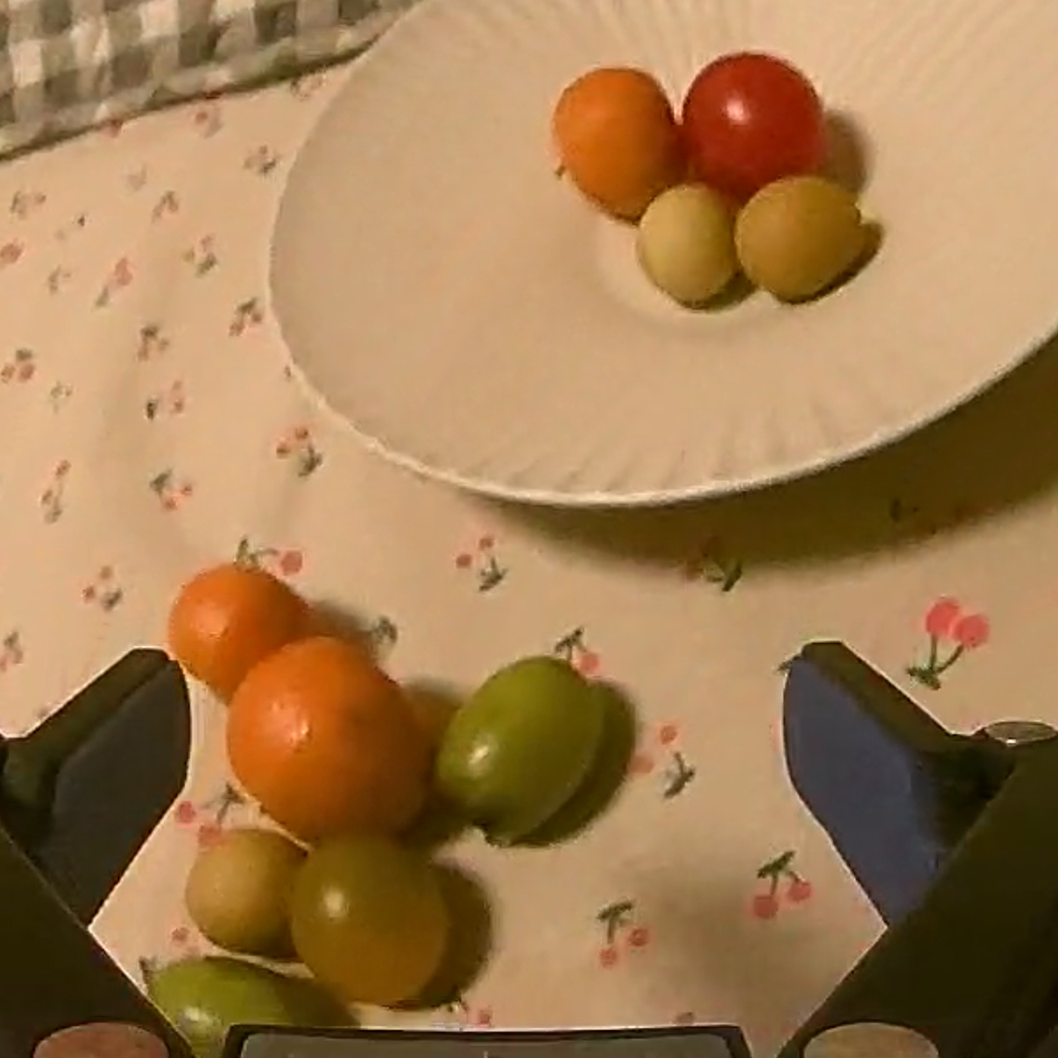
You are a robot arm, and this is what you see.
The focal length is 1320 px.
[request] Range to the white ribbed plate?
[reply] about 31.2 cm
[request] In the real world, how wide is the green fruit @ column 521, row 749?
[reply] about 3.4 cm
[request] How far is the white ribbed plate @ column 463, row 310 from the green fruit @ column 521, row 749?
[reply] about 11.6 cm
